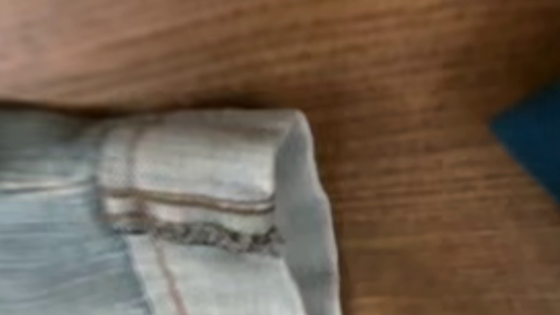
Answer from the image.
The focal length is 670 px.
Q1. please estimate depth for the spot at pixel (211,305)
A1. Approximately 0.149 metres.

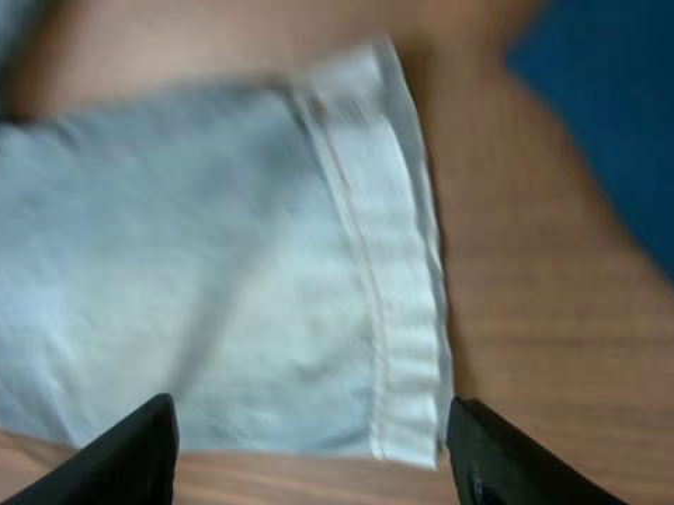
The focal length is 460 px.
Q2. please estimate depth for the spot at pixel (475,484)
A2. Approximately 0.083 metres.

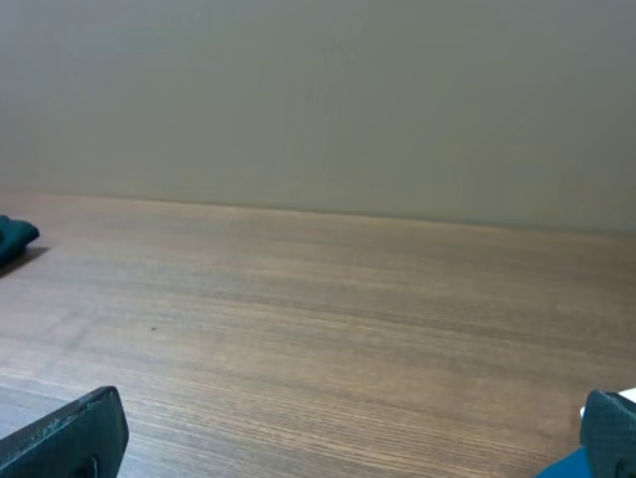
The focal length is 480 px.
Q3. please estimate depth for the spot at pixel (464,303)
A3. Approximately 0.442 metres.

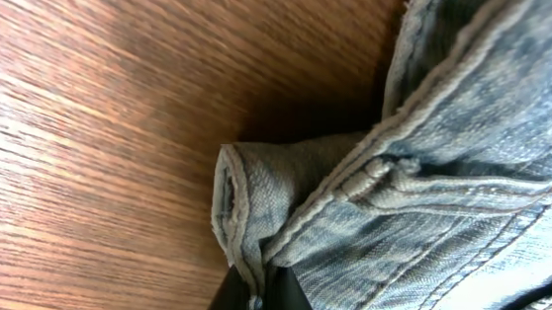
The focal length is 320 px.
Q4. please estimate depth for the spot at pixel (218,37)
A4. Approximately 0.068 metres.

